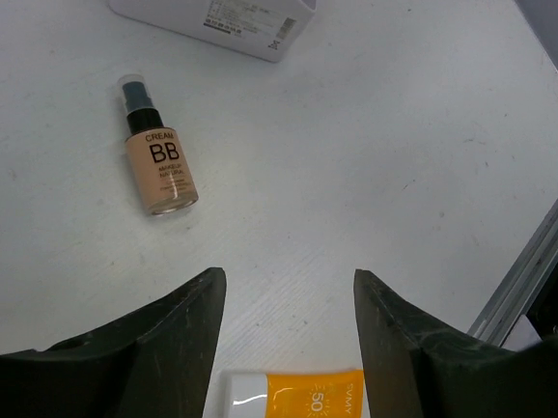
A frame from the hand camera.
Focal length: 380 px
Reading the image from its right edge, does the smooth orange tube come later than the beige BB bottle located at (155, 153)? no
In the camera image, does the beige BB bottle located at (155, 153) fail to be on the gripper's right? yes
